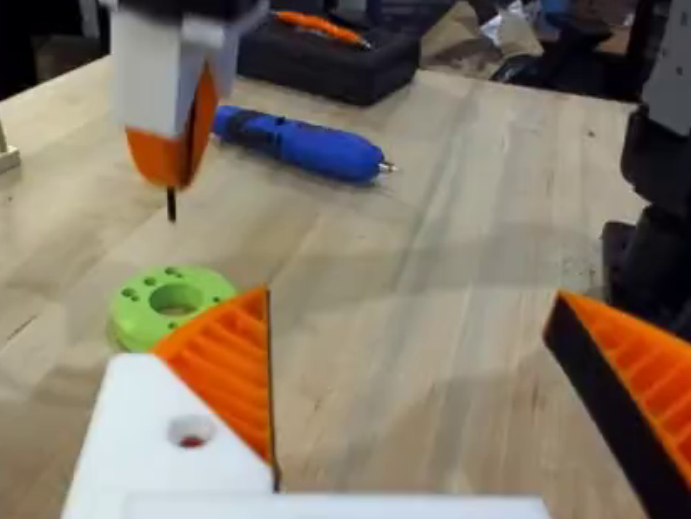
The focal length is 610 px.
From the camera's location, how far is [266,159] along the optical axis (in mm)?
654

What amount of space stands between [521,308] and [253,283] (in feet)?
0.671

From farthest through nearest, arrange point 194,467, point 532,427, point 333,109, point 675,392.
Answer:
point 333,109 > point 532,427 > point 675,392 > point 194,467

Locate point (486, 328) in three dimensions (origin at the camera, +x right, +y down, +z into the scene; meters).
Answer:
(0.100, 0.051, 0.457)

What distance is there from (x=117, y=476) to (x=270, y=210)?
1.501 ft

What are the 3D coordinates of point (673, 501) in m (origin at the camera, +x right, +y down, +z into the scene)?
(0.076, 0.057, 0.151)

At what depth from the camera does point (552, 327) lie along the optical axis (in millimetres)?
197

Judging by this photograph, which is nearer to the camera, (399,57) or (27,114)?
(27,114)

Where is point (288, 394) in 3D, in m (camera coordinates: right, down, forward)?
(-0.036, 0.085, 0.378)

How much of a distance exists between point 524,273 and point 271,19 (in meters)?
0.590

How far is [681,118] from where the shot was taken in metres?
0.391

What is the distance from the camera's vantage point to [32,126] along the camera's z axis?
67.3cm

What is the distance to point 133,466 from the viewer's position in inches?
4.76

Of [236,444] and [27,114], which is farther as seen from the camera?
[27,114]

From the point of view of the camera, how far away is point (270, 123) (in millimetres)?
642

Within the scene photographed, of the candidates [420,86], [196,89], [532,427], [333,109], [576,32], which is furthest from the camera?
[576,32]

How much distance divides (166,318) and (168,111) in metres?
0.169

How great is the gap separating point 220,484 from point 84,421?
0.258 metres

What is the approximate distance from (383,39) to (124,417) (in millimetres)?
803

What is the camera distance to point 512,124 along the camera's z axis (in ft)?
2.656

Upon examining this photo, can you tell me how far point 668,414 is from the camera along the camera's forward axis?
0.172m

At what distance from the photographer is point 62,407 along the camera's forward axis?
345mm
